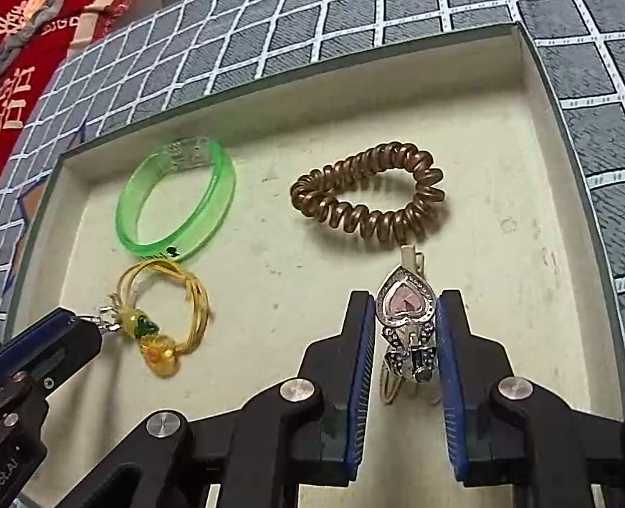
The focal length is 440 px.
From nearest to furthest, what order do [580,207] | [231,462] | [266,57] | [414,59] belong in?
[231,462]
[580,207]
[414,59]
[266,57]

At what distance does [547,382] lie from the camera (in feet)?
0.411

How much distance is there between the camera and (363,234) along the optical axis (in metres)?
0.166

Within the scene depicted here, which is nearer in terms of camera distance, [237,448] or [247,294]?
[237,448]

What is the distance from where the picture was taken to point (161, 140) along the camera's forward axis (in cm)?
23.7

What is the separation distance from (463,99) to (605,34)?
88 millimetres

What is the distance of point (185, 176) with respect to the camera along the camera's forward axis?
240 mm

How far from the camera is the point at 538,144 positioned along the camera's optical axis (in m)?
0.159

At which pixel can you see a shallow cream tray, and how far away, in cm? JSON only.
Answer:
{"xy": [297, 85], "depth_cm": 19.4}

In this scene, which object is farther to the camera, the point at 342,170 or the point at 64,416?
the point at 64,416

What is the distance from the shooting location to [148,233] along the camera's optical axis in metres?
0.235

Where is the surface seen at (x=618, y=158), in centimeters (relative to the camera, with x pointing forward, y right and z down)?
(14.1, 12.0, -3.6)

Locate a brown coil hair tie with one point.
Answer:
(370, 194)

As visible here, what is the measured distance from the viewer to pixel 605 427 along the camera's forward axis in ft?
0.209

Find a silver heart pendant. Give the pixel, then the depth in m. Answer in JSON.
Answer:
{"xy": [406, 305], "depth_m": 0.132}

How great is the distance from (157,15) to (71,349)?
1.134ft

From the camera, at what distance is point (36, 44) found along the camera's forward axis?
36.54 inches

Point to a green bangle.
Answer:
(177, 199)

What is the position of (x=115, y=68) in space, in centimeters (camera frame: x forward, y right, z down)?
(37.4, -20.0, -16.9)

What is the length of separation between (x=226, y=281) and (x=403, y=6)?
0.616ft

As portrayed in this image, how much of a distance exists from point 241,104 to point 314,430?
17.2cm
